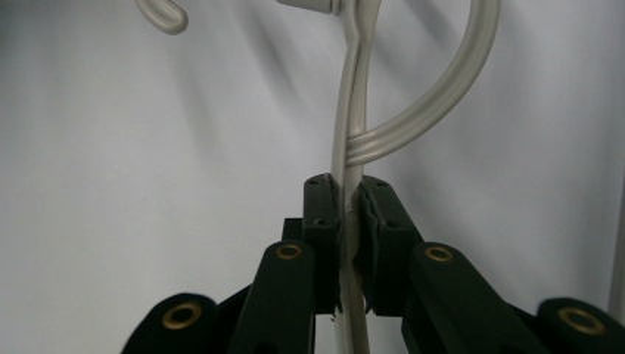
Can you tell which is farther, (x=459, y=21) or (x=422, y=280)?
(x=459, y=21)

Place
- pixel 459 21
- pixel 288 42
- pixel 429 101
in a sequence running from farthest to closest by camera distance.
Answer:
pixel 288 42 → pixel 459 21 → pixel 429 101

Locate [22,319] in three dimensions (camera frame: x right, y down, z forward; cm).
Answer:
(-14.6, 7.2, 16.1)

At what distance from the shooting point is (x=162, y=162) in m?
0.168

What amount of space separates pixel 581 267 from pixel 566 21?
102 mm

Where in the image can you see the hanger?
(347, 133)

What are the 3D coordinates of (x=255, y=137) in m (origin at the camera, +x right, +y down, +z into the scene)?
(-0.028, -0.019, 0.157)

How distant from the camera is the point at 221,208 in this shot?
0.493 feet

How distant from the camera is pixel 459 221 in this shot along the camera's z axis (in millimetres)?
123

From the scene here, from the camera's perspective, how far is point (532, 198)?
0.119m

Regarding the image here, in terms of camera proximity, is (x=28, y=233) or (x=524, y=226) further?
(x=28, y=233)

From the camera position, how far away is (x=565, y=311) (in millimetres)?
52

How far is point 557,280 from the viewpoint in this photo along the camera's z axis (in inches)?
4.31

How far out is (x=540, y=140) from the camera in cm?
12.4

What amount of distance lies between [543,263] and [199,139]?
158mm

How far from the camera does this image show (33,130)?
0.202 meters

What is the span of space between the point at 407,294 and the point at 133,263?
0.138 meters

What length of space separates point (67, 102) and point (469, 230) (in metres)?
0.240
